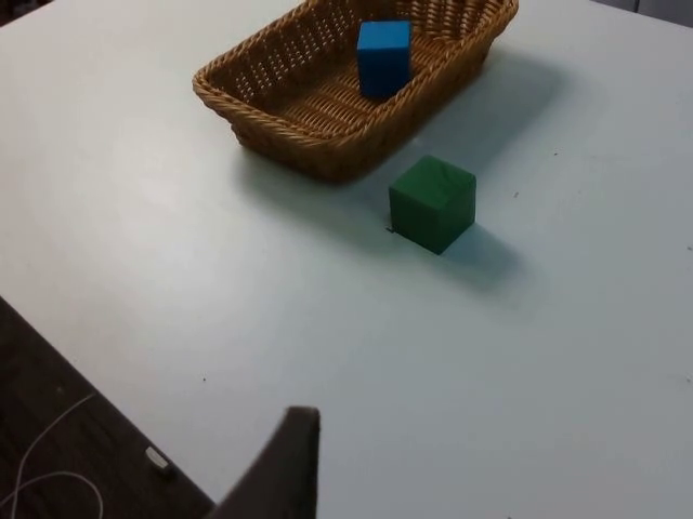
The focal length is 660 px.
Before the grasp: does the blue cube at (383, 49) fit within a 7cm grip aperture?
Yes
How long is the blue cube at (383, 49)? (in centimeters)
~7.2cm
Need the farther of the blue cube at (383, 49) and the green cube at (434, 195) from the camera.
The blue cube
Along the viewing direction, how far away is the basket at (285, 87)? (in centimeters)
~68.8cm
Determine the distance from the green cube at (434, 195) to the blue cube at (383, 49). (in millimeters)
~196mm
